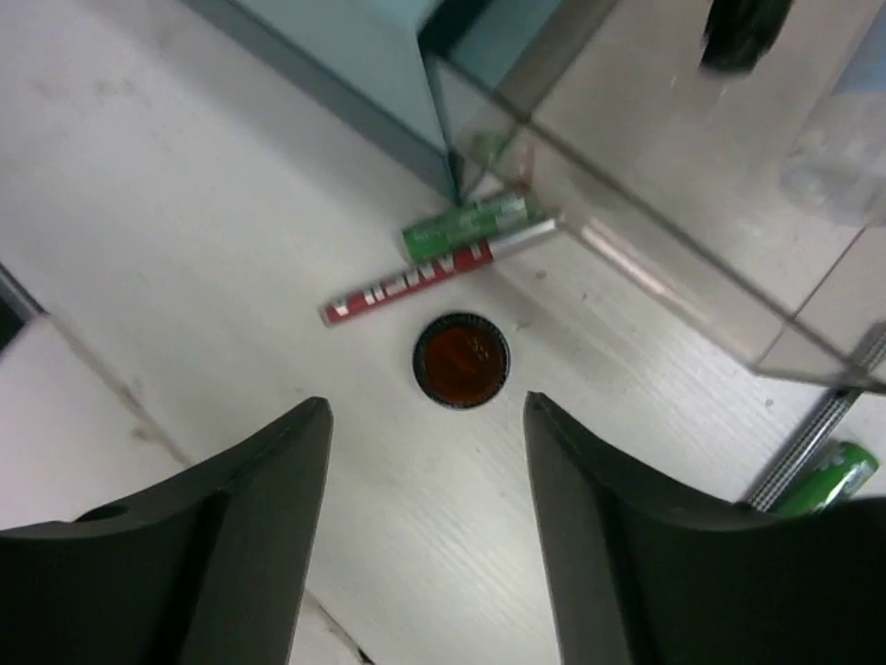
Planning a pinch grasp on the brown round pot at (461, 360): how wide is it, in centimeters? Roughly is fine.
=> 5 centimeters
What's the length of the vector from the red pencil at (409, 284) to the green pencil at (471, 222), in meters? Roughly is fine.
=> 0.05 meters
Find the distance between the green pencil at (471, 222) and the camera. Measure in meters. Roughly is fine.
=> 0.28 meters
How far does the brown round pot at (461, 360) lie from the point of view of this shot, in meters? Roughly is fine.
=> 0.27 meters
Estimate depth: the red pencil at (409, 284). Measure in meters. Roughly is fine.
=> 0.29 meters
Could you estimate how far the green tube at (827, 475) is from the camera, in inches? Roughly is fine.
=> 10 inches
